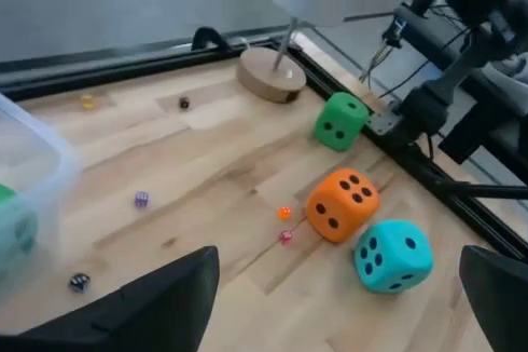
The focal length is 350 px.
Would pushing the tiny purple die seen at (140, 195) to the right, as seen from the camera, move it toward the teal die seen at (394, 248)?
1) no 2) yes
Answer: 2
Suppose the tiny purple die seen at (140, 195) got nudged directly away from the green die seen at (344, 117). Would it move to the left or right in the image?
1) left 2) right
Answer: 1
If the image is covered over from the bottom upward, is the teal die seen at (394, 248) hidden before the green die seen at (344, 117)?
1) no 2) yes
Answer: 2
Which half of the picture (left or right) would you mask so that the green die seen at (344, 117) stays visible?
1) right 2) left
Answer: 2
